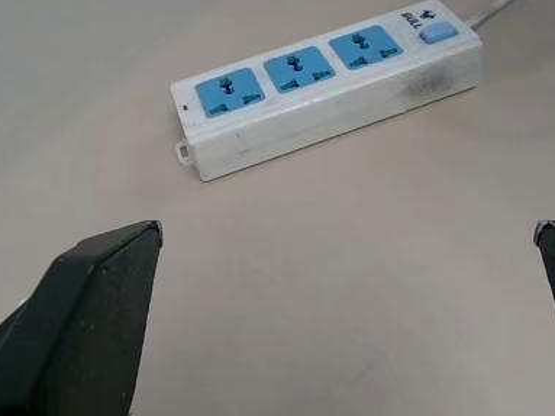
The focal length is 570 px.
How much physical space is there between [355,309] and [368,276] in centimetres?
1.8

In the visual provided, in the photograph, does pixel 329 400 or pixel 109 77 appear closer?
pixel 329 400

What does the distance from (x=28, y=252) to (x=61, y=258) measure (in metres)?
0.239

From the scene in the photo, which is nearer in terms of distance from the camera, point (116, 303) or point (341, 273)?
point (116, 303)

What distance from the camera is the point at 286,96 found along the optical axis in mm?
302

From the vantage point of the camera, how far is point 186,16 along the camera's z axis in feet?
1.365

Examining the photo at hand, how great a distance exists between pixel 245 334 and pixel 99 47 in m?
0.257

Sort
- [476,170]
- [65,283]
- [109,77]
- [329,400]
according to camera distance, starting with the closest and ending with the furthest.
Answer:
[65,283] → [329,400] → [476,170] → [109,77]

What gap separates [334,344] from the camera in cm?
24.1

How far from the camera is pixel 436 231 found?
270 millimetres

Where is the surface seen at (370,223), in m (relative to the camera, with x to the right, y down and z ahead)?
(0.045, 0.008, 0.279)

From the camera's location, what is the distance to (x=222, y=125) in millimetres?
297

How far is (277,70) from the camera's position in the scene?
31.7 centimetres

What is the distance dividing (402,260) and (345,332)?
4.5 centimetres

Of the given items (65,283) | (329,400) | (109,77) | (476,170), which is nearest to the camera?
(65,283)

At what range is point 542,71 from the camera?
0.330 m

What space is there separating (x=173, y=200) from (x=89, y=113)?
0.101 meters

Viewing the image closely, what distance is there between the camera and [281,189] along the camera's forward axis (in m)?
0.302

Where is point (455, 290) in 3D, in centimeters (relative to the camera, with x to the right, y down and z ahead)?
(7.8, 3.6, 24.8)

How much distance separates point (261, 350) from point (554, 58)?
0.807 feet

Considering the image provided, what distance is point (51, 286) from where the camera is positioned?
7.3cm

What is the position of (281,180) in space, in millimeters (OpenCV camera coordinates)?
(2, -15, 306)

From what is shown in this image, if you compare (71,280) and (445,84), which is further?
(445,84)
